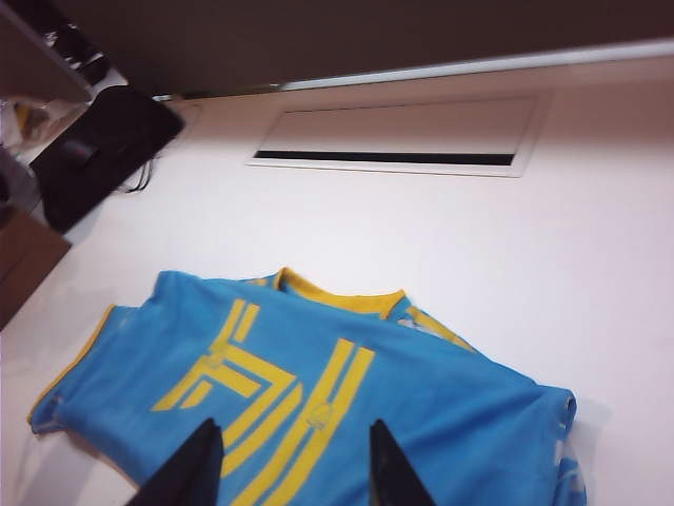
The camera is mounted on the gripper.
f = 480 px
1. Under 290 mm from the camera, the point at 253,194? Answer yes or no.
no
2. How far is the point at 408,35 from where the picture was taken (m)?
Depth: 0.533 m.
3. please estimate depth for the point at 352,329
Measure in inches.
The depth is 16.3 in.
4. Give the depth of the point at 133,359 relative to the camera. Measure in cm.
That's 50.7 cm.
